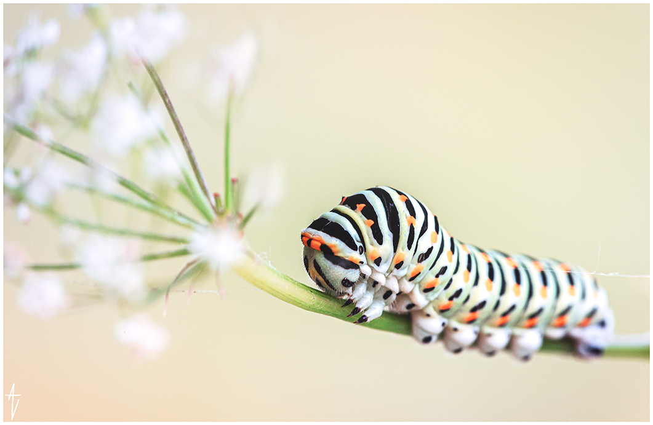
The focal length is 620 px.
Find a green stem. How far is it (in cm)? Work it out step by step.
Position in the image: (96, 166)
Endpoints: (4, 117), (200, 225)
Size in pixels = sqrt((200 - 4)^2 + (225 - 117)^2) = 224 px
True size ≈ 2.6 cm
Distance from the camera = focal length * true size / size in pixels = 620 * 2.6 / 224 = 7.2 cm
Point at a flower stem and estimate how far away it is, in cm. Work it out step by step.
Position in the image: (79, 265)
Endpoints: (25, 267), (189, 252)
Size in pixels = sqrt((189 - 25)^2 + (267 - 252)^2) = 165 px
True size ≈ 2.0 cm
Distance from the camera = focal length * true size / size in pixels = 620 * 2.0 / 165 = 7.5 cm
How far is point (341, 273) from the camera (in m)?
0.078
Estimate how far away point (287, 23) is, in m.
0.107
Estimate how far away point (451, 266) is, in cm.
8.8
